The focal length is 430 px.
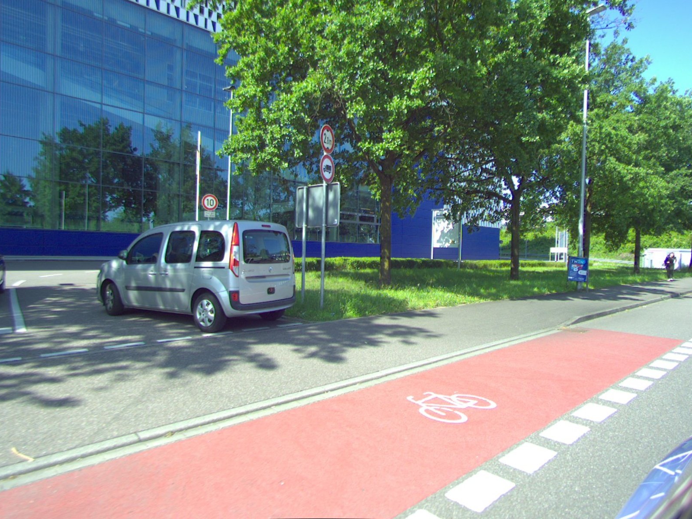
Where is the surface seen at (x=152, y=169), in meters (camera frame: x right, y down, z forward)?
(-22.44, -10.05, 48.44)

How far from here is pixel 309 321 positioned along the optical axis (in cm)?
814

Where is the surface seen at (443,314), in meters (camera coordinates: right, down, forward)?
(2.15, 1.16, 9.67)

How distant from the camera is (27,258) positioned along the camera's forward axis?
77.2 ft

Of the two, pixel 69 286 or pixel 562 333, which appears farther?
pixel 69 286

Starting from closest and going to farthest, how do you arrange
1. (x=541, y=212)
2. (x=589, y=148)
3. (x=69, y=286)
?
(x=69, y=286) < (x=589, y=148) < (x=541, y=212)

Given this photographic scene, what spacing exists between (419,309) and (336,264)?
41.8ft

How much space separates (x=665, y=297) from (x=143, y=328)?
16815 mm

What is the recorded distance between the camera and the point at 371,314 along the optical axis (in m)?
9.05

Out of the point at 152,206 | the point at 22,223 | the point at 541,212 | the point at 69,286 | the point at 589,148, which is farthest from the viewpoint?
the point at 152,206

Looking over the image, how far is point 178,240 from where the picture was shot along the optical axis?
7433 millimetres

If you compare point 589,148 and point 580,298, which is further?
point 589,148

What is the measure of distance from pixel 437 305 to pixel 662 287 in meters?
14.1

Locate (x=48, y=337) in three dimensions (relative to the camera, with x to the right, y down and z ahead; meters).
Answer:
(-4.32, 1.09, 6.03)

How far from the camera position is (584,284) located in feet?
58.5

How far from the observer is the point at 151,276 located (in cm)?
734

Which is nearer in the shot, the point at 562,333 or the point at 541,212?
the point at 562,333

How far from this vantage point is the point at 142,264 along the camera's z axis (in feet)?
25.0

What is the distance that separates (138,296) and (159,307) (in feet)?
1.90

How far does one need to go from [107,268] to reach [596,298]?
13.9m

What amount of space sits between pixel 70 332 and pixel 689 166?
39272 millimetres

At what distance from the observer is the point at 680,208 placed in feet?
101

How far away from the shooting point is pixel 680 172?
31958mm
